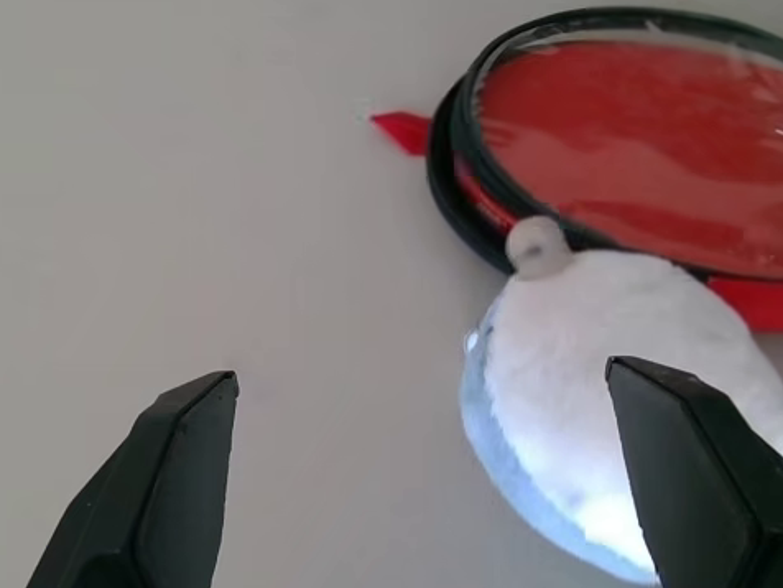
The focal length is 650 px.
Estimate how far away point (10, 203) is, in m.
0.269
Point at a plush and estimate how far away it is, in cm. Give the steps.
Location: (569, 310)
Edges: (490, 479), (718, 299)
Span in pixels = sqrt((718 - 490)^2 + (479 - 299)^2) = 290 px
True span ≈ 7.2 cm
Distance from the camera = focal length * true span / span in pixels = 650 * 7.2 / 290 = 16.1 cm
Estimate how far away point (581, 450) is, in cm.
15.3
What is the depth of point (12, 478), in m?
0.199
